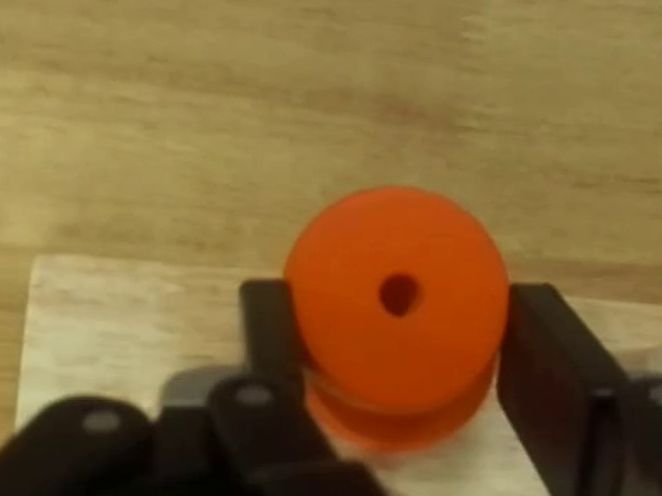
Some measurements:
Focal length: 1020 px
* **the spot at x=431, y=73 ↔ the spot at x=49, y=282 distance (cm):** 9.0
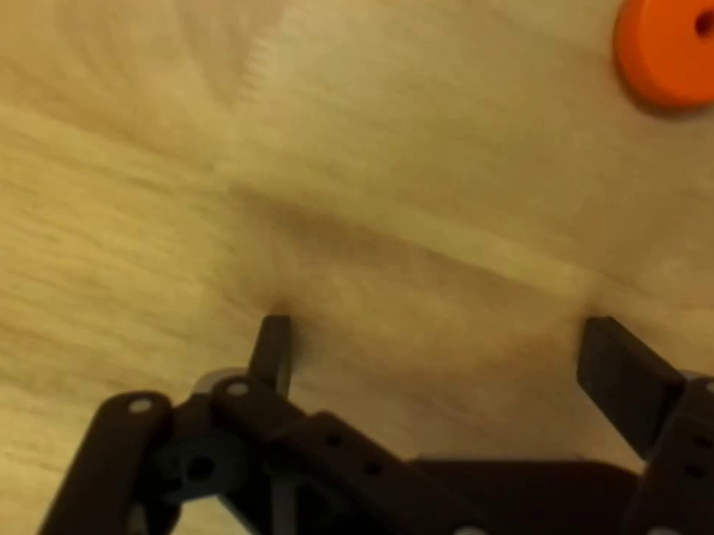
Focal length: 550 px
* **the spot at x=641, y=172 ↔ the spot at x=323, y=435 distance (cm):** 11.8
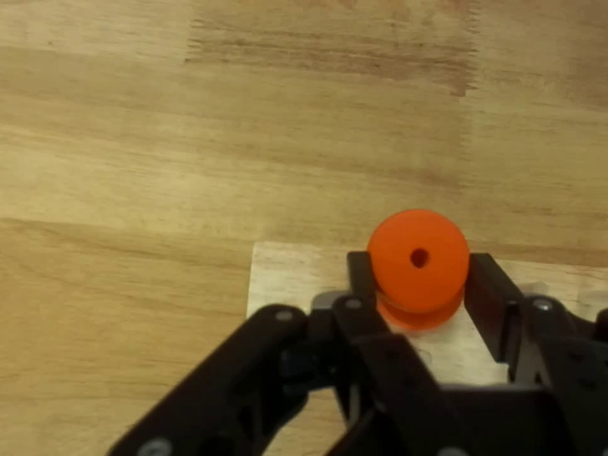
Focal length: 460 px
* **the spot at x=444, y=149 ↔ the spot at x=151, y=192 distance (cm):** 13.2
